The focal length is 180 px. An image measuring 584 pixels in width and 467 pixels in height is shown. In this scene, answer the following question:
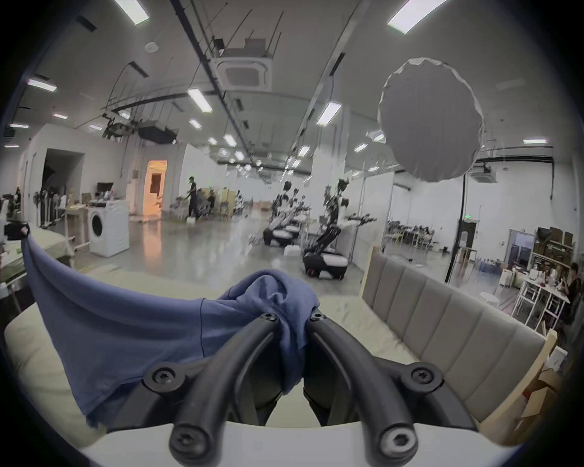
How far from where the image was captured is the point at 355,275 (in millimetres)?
2895

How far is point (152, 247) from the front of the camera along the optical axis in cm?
272.2

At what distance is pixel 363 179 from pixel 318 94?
2960 mm

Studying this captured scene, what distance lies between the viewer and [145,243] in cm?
280.5

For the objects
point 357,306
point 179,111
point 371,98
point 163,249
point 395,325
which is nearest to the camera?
point 395,325

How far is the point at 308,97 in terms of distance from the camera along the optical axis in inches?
208.43

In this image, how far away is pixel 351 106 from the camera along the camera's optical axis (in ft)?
18.05

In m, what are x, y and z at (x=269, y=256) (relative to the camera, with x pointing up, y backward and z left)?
(-0.459, -3.446, 0.438)

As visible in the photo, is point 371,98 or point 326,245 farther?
point 371,98

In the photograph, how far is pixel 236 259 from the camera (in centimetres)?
302.1

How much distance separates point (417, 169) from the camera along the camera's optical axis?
3.214 feet

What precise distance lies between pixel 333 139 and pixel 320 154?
2.620 feet

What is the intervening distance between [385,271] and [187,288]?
1.21m

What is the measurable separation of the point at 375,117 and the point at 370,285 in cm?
768.0

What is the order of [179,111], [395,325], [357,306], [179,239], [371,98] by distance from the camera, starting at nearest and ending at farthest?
1. [395,325]
2. [357,306]
3. [179,239]
4. [371,98]
5. [179,111]

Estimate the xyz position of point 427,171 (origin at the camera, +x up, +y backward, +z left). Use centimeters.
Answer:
(42.3, -90.9, -91.4)

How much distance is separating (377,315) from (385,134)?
1308 millimetres

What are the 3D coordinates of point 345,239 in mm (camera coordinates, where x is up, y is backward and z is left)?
(-144, -3984, -1251)

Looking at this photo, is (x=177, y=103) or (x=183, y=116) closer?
(x=177, y=103)

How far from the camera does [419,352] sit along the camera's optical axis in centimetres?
52.7

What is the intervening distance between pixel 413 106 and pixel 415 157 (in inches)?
13.95

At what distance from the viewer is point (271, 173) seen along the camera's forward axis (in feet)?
25.81
